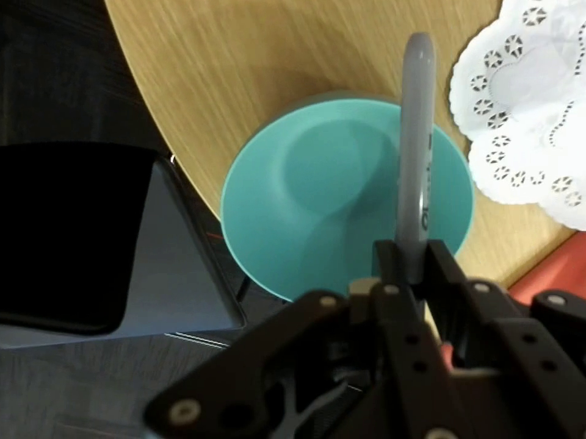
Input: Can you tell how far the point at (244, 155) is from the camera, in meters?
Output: 0.270
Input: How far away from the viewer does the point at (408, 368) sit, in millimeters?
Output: 86
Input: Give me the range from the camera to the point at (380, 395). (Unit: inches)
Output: 3.5
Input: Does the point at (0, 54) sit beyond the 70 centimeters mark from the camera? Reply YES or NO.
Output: YES
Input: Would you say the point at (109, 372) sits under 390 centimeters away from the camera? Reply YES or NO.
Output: YES
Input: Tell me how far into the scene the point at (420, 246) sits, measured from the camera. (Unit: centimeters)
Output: 15.5
